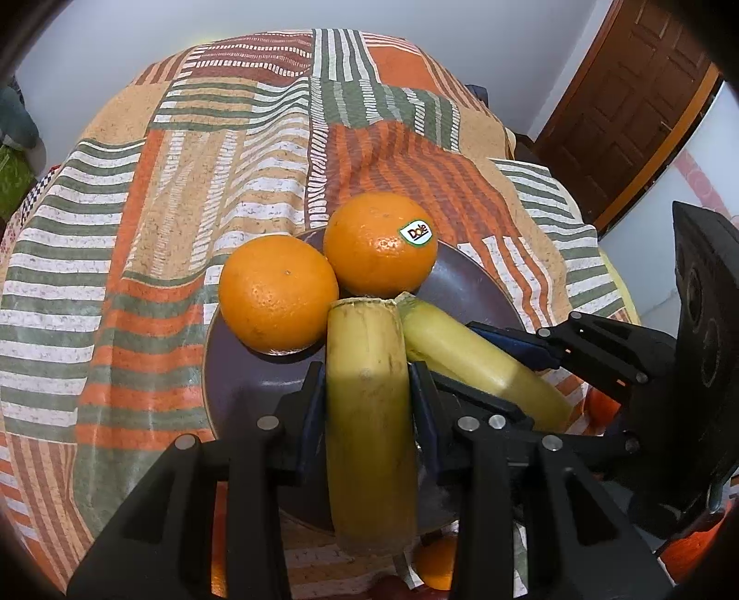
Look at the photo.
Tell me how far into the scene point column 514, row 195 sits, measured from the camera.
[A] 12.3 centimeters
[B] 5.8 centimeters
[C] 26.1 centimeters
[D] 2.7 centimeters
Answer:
[C]
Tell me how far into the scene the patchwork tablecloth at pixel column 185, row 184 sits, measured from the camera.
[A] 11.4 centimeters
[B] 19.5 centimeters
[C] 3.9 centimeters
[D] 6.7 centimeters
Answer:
[B]
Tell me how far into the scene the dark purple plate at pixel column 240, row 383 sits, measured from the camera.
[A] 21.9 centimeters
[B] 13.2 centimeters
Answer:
[B]
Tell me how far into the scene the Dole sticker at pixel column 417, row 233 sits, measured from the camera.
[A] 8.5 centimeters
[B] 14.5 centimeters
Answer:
[B]
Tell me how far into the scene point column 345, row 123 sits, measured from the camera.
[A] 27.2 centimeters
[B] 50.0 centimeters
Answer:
[A]
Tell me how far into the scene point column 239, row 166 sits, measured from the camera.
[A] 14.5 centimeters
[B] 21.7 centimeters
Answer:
[B]
